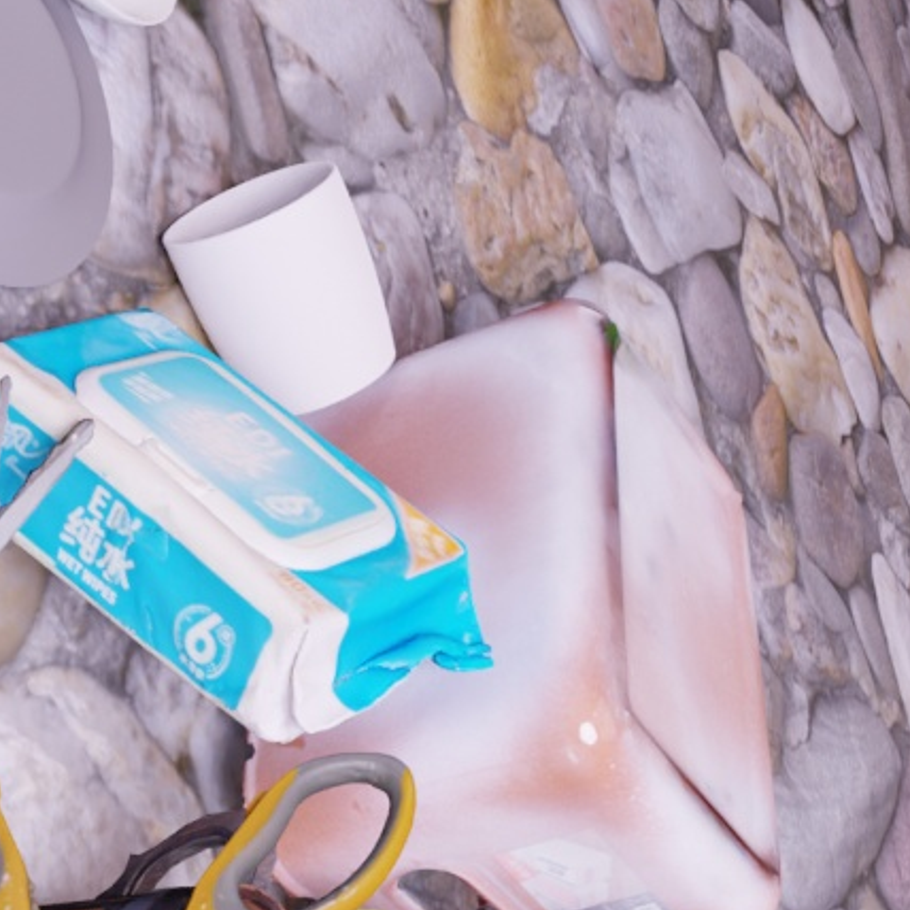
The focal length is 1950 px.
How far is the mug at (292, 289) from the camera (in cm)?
86.4
